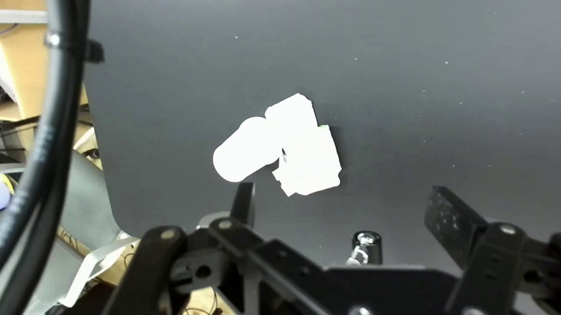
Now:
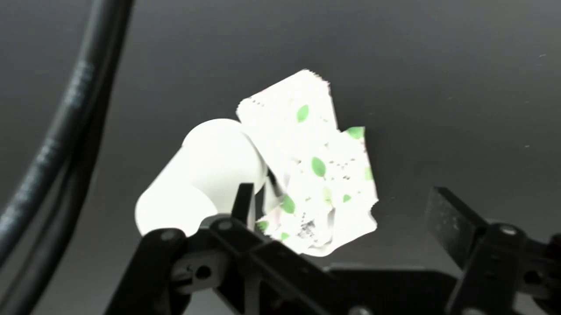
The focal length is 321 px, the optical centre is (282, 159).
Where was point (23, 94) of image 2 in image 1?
[161, 100]
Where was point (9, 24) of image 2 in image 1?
[158, 66]
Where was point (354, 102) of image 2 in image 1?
[325, 111]
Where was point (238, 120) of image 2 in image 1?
[265, 118]
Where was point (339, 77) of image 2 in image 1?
[317, 98]
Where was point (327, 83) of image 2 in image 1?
[310, 101]
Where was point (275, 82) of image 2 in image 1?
[284, 99]
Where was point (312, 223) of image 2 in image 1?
[299, 177]
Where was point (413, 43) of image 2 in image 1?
[354, 81]
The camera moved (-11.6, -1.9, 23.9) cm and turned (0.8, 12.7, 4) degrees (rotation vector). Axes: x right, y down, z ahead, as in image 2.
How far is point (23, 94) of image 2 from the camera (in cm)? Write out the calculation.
In image 1: (161, 100)
Lens distortion: small
Corrected for the turn = (161, 100) rotated by (-0.8, -12.7, -4) degrees = (67, 110)
Disparity in x = 67 - 23 = 44 px
Pixels from centre = 67 - 282 = -215 px
Depth = (focal length * move right - pixels from centre * move ahead) / disparity = (321 * (-11.6) - (-215) * 23.9) / 44 = (-3723.6 - (-5138.5)) / 44 = 1414.9 / 44 = 32.2 cm
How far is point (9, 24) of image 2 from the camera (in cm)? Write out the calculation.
In image 1: (158, 66)
Lens distortion: small
Corrected for the turn = (158, 66) rotated by (-0.8, -12.7, -4) degrees = (61, 72)
Disparity in x = 61 - 9 = 52 px
Pixels from centre = 61 - 282 = -221 px
Depth = (focal length * move right - pixels from centre * move ahead) / disparity = (321 * (-11.6) - (-221) * 23.9) / 52 = (-3723.6 - (-5281.9)) / 52 = 1558.3 / 52 = 30.0 cm
